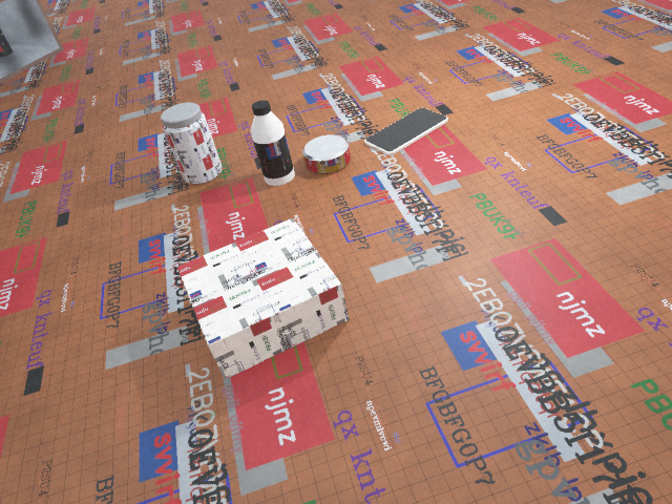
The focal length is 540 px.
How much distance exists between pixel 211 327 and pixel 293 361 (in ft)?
0.362

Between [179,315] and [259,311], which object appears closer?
[259,311]

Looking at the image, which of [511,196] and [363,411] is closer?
[363,411]

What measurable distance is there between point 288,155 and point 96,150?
19.78 inches

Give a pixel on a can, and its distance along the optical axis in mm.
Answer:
(327,154), 959 mm

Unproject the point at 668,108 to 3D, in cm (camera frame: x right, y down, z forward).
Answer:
(59.0, -25.5, 96.2)

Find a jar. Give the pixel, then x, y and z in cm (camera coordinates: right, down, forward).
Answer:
(191, 143), at (-25.5, -19.2, 95.6)

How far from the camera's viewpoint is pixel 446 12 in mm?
1476

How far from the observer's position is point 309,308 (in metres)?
0.665

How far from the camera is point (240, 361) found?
0.665 m

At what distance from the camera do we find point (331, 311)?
686 millimetres

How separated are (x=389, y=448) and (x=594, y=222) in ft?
1.484

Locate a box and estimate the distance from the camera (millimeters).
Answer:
(263,296), 671 millimeters

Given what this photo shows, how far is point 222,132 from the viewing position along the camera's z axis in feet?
3.799

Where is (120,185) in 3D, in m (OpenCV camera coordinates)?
(-0.423, -0.131, 1.061)

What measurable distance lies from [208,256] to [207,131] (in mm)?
323

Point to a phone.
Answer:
(405, 131)

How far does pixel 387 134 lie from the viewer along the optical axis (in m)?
1.029

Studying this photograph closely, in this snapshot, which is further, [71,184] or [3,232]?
[71,184]

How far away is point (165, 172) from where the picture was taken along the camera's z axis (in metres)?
1.070

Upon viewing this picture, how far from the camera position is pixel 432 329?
26.76 inches
